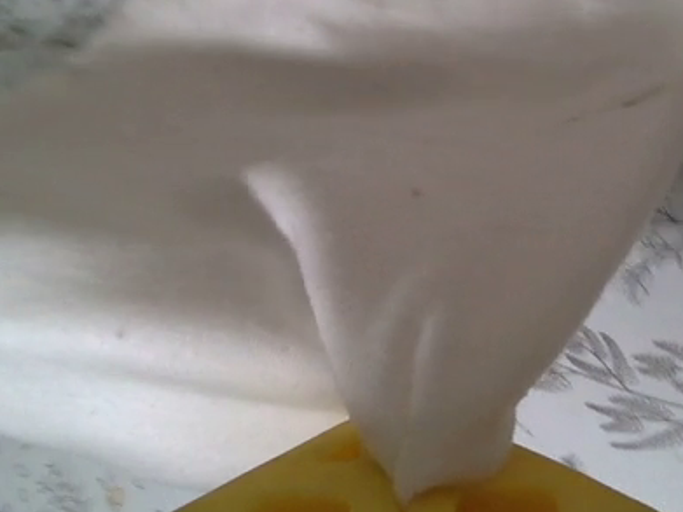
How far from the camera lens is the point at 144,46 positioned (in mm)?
292

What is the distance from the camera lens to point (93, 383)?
0.14 metres

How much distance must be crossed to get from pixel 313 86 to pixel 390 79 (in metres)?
0.03

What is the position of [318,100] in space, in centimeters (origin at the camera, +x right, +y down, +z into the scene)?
(-0.8, -5.5, 23.7)

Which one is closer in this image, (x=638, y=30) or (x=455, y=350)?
(x=455, y=350)

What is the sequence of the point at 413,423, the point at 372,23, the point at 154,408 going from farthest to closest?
the point at 372,23 → the point at 154,408 → the point at 413,423

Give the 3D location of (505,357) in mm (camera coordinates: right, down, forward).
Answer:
(22, 13, 91)

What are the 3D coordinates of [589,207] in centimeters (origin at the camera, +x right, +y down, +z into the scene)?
(6.6, -1.3, 17.6)

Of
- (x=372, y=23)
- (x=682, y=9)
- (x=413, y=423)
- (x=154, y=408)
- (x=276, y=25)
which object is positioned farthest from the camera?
(x=276, y=25)

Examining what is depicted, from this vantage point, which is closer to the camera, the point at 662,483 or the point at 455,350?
the point at 455,350

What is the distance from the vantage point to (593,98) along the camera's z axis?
0.19m

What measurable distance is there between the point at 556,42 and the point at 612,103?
0.104 feet

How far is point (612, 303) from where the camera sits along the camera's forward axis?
0.705 ft

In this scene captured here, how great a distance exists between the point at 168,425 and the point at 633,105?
5.81 inches

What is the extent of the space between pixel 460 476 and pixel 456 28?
0.18m

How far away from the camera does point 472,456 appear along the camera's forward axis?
0.08 metres

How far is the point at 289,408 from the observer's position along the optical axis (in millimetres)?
124

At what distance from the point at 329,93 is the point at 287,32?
39 millimetres

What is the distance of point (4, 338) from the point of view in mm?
154

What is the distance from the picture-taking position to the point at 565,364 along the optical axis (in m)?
0.22

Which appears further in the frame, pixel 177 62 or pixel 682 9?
pixel 177 62

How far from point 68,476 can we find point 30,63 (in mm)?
209

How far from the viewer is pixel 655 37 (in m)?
0.19
